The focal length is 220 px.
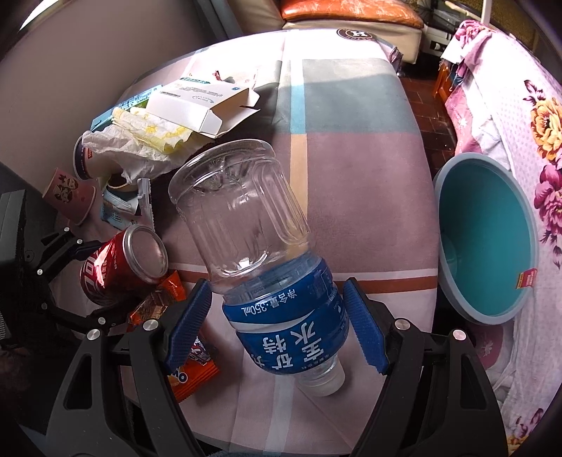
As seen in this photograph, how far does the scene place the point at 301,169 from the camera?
0.611ft

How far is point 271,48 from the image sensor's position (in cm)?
27.1

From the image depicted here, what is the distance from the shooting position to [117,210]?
18.7 cm

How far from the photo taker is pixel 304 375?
0.107 meters

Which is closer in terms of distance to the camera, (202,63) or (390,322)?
(390,322)

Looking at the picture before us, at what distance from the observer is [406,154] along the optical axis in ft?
0.555

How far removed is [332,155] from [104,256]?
22.1cm

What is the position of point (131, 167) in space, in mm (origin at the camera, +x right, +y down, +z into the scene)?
(-148, -59, 177)

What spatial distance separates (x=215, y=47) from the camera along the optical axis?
320mm

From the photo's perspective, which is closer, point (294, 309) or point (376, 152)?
point (294, 309)

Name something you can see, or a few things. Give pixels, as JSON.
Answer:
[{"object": "clear water bottle", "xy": [270, 253]}]

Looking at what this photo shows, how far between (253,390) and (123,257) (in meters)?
0.147

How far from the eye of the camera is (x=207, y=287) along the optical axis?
0.347 feet

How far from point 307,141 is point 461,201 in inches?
13.36

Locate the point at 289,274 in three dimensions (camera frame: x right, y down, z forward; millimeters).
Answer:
(6, 21, 94)

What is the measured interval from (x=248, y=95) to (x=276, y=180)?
0.158 meters

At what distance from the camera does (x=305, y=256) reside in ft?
0.324

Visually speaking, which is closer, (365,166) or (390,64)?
(365,166)
